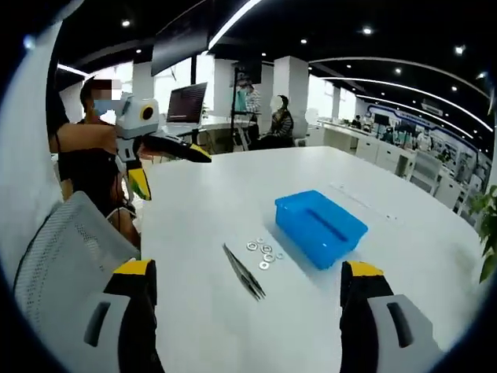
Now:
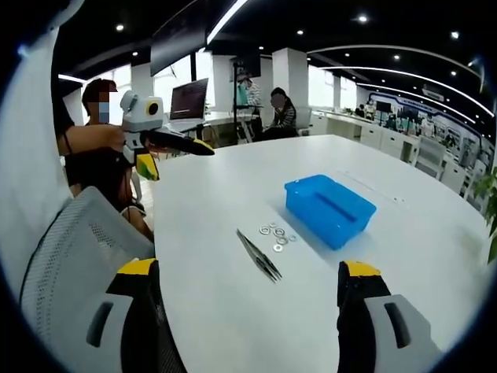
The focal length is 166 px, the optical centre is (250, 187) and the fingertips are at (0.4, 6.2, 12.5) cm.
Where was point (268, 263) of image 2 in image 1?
[253, 281]
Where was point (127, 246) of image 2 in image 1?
[114, 251]
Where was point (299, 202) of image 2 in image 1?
[289, 218]
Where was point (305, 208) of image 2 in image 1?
[295, 224]
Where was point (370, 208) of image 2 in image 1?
[362, 228]
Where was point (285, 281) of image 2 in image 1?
[269, 299]
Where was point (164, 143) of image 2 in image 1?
[159, 147]
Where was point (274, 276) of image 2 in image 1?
[258, 295]
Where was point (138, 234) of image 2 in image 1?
[125, 241]
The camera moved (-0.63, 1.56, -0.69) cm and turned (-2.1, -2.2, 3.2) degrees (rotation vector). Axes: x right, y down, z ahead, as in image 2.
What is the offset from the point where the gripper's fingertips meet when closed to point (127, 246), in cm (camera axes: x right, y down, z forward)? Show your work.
Same point in image 1: (114, 251)
Lens distortion: too large to triangulate
Depth by eye ≈ 21.2 cm
Right of the camera ≈ -21.0 cm
Down from the camera ≈ 10.0 cm
From the fingertips = (right, down, depth) − fingertips = (-21.0, 10.0, 21.2) − (0.4, 6.2, 12.5) = (-21.4, 3.8, 8.7) cm
Between the fingers? no
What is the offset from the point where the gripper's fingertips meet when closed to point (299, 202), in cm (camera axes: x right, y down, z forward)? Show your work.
Same point in image 1: (289, 218)
Lens distortion: small
Without the rotation = (289, 218) rotated by (2.1, 2.2, -3.2) degrees = (297, 210)
Parallax in y = 210 − 202 = 8 px, too small to triangulate
Depth by eye ≈ 30.7 cm
Right of the camera ≈ 9.4 cm
Down from the camera ≈ 2.8 cm
From the fingertips = (right, down, depth) − fingertips = (9.4, 2.8, 30.7) − (0.4, 6.2, 12.5) = (9.0, -3.4, 18.2) cm
Between the fingers? no
